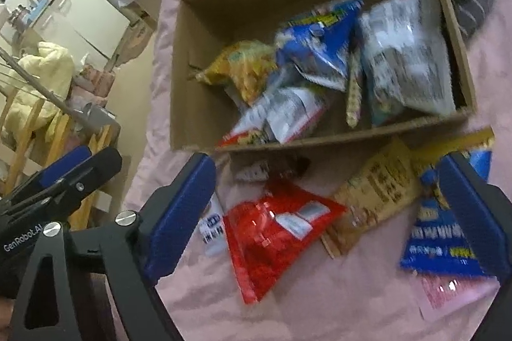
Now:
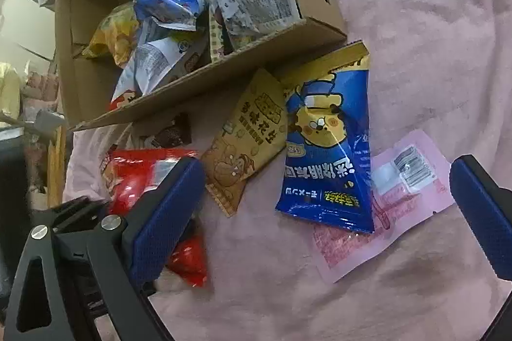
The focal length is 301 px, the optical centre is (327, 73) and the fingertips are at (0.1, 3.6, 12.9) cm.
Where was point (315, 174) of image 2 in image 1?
[443, 233]
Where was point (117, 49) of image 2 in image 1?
[246, 85]
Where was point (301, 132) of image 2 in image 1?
[438, 199]
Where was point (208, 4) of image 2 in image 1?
[351, 66]
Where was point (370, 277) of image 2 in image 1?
[468, 316]
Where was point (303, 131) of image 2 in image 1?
[439, 198]
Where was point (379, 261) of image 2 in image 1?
[479, 304]
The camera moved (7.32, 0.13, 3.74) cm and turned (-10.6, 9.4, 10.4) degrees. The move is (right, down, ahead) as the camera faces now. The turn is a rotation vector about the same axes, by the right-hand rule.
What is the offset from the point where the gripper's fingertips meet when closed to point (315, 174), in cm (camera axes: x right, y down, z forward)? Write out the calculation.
In image 1: (443, 233)
Lens distortion: too large to triangulate
Estimated depth ~ 17.9 cm
Right of the camera ~ -0.7 cm
Down from the camera ~ 6.2 cm
From the fingertips = (right, down, depth) - fingertips = (-0.7, 6.2, 17.9) - (0.1, 3.6, 12.9) = (-0.8, 2.6, 5.0) cm
Between the fingers? no
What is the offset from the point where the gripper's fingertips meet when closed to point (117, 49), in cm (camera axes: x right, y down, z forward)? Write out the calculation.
In image 1: (246, 85)
Lens distortion: too large to triangulate
Estimated depth ~ 23.7 cm
Right of the camera ~ -20.1 cm
Down from the camera ~ -2.3 cm
From the fingertips = (right, down, depth) - fingertips = (-20.1, -2.3, 23.7) - (0.1, 3.6, 12.9) = (-20.2, -5.9, 10.8) cm
Between the fingers? no
